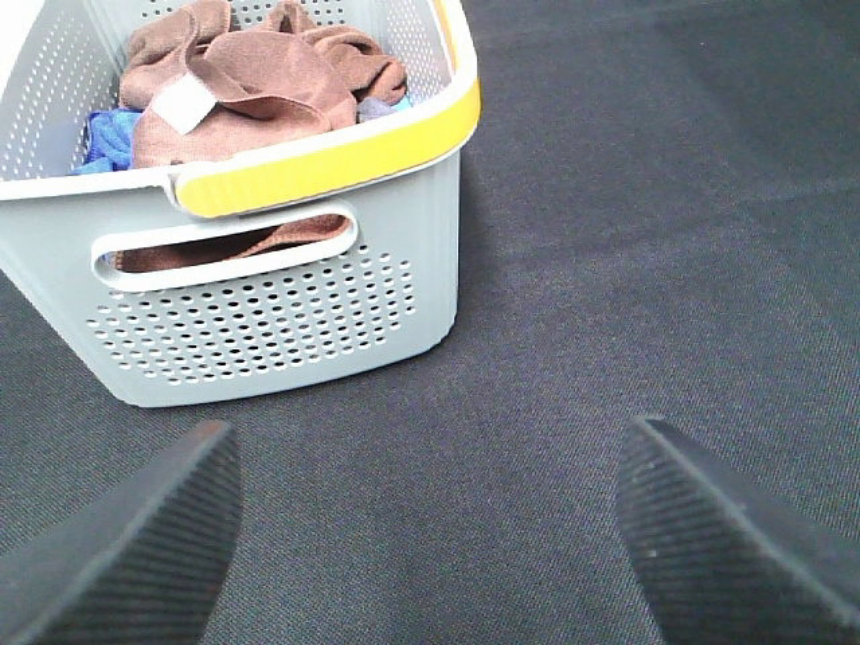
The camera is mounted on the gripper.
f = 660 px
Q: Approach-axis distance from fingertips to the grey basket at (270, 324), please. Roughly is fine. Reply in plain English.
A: Around 24 cm to go.
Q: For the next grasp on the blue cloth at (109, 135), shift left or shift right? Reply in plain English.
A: That's left.
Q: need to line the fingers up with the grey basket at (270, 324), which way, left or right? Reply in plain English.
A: The grey basket at (270, 324)? left.
